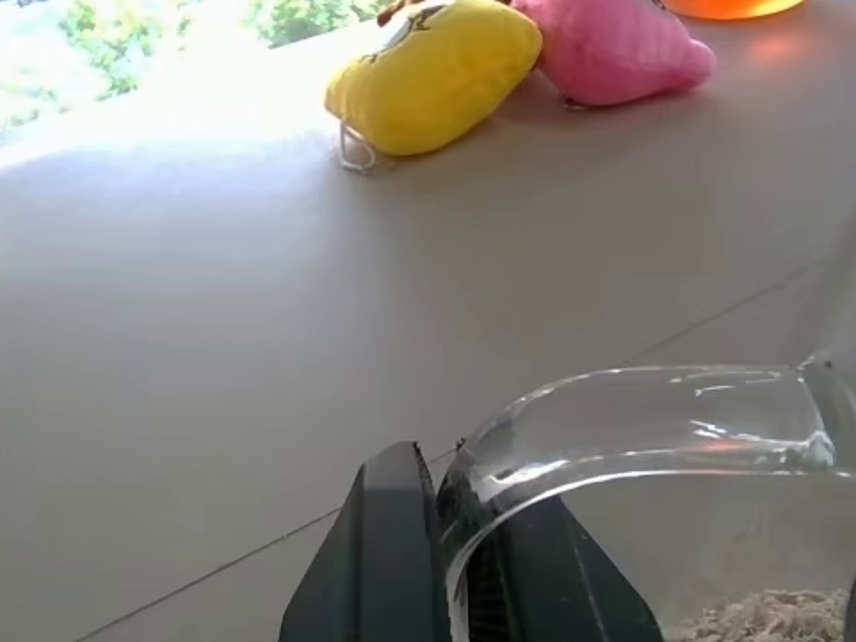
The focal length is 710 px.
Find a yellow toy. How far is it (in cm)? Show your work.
Position in the image: (438, 72)
Edge pixels: (389, 23), (483, 120)
Apparent span = sqrt((483 - 389)^2 + (120 - 23)^2) = 135 px
True span: about 6.2 cm
Distance = focal length * true span / apparent span = 710 * 6.2 / 135 = 32.6 cm
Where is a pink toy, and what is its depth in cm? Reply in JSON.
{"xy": [614, 47], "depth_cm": 33.5}
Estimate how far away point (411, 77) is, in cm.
31.1
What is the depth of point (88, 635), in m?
0.156
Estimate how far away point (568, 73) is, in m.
0.343
